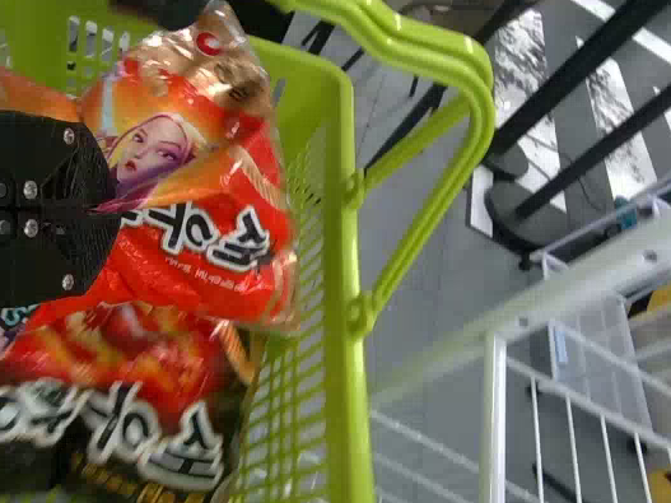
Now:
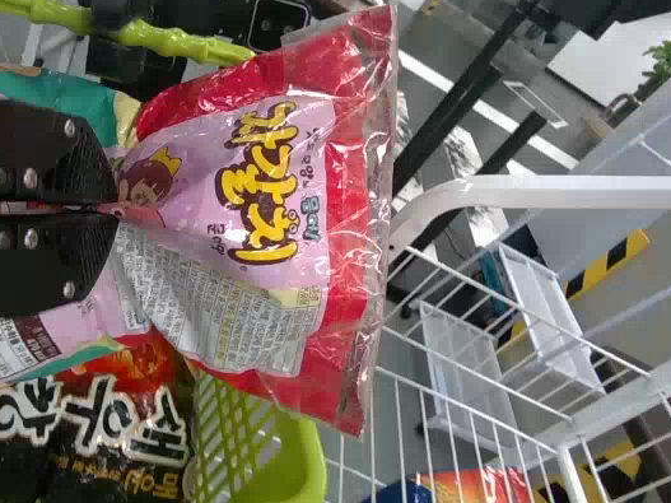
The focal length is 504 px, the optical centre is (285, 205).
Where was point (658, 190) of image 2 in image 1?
out of view
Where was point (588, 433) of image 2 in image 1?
out of view
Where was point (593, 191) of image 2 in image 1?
out of view
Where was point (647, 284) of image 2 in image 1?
out of view
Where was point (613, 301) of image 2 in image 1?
out of view
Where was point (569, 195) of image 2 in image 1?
out of view
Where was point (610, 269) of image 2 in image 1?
out of view
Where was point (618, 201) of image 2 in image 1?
out of view
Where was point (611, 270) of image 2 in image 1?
out of view
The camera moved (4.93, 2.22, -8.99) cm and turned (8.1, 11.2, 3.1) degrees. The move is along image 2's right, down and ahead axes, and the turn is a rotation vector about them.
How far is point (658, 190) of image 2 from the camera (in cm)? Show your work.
Match in image 1: out of view, so can't triangulate
Depth by eye ≈ 26.7 cm
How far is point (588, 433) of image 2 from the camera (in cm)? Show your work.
Match in image 1: out of view, so can't triangulate
Depth by eye ≈ 40.9 cm
